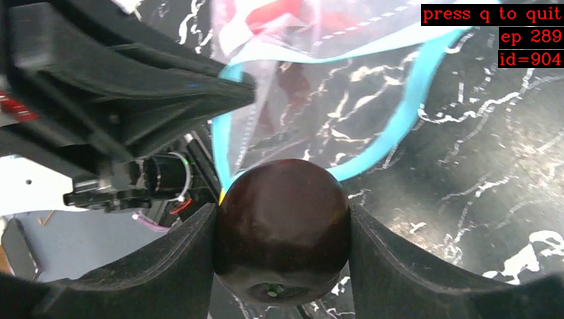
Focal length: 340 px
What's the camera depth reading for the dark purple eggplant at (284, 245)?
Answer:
Around 12.0 cm
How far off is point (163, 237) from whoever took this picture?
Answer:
Around 10.2 cm
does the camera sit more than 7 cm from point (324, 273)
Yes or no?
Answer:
Yes
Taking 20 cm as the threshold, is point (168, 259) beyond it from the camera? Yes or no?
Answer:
No
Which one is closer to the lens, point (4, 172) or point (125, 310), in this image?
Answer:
Point (125, 310)
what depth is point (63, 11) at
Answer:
Around 12.0 cm
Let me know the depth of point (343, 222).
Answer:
Around 12.9 cm
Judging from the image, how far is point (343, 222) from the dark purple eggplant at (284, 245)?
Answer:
Around 2.5 cm
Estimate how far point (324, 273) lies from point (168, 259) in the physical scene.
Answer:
Around 6.2 cm
